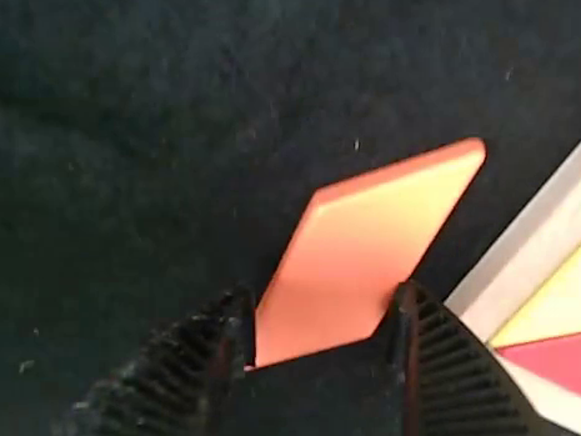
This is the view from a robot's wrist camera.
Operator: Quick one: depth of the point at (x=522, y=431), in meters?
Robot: Approximately 0.087 meters
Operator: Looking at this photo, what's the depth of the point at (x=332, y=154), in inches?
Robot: Approximately 4.6 inches
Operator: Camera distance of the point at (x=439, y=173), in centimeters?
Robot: Approximately 11.4 centimeters
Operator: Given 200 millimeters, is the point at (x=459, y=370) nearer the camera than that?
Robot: Yep
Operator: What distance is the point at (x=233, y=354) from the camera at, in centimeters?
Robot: Approximately 11.4 centimeters
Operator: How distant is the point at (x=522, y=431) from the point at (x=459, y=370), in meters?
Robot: Approximately 0.015 meters
